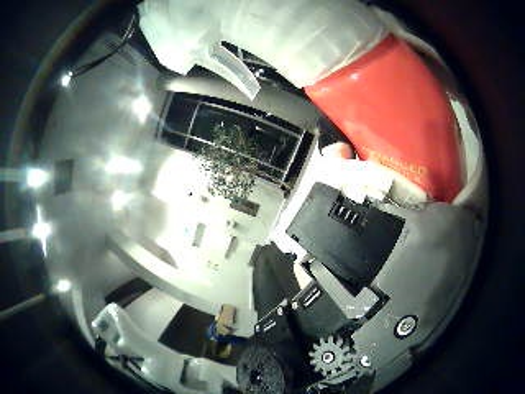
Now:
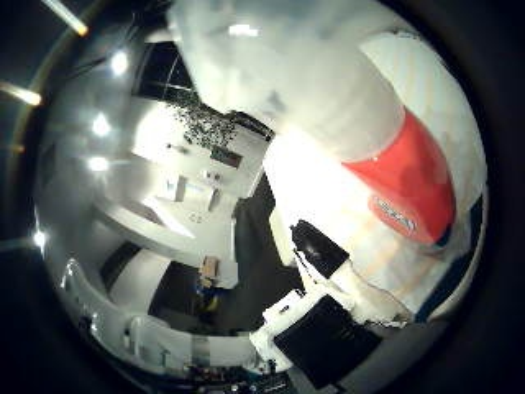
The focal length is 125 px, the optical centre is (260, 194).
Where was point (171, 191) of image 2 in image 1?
[189, 236]
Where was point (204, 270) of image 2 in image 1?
[220, 317]
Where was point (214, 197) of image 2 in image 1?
[231, 245]
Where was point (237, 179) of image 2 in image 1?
[254, 227]
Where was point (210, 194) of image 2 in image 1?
[228, 242]
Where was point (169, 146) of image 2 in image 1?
[190, 194]
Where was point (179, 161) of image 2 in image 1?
[199, 207]
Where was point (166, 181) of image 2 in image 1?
[184, 226]
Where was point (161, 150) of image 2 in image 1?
[181, 195]
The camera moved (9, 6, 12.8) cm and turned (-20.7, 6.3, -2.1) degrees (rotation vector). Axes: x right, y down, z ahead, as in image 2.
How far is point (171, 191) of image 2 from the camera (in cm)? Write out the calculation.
Match in image 1: (189, 236)
Lens distortion: too large to triangulate
Depth by eye ≈ 341.5 cm
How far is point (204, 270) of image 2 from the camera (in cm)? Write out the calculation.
Match in image 1: (220, 317)
Lens distortion: too large to triangulate
Depth by eye ≈ 214.1 cm
